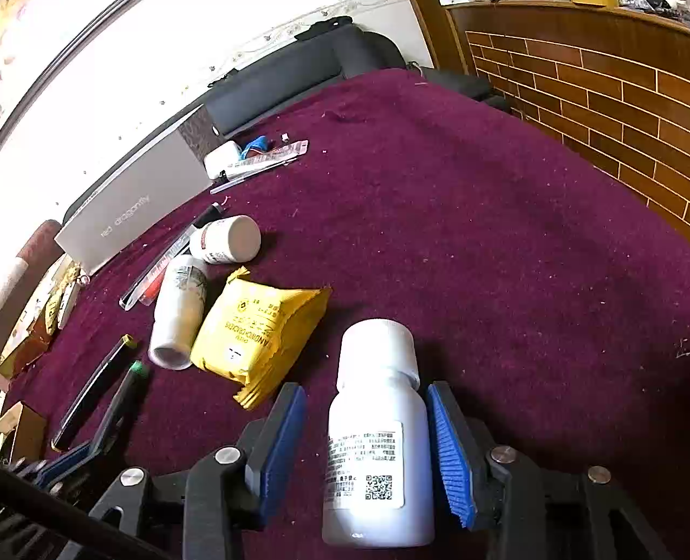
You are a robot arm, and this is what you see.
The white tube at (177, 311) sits 19.1 cm from the camera.
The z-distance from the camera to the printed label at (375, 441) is 8.8 cm.
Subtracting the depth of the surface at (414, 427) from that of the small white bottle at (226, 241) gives 12.6 cm.
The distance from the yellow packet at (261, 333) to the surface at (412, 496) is 9.4 cm.
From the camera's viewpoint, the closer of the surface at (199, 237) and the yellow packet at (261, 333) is the yellow packet at (261, 333).
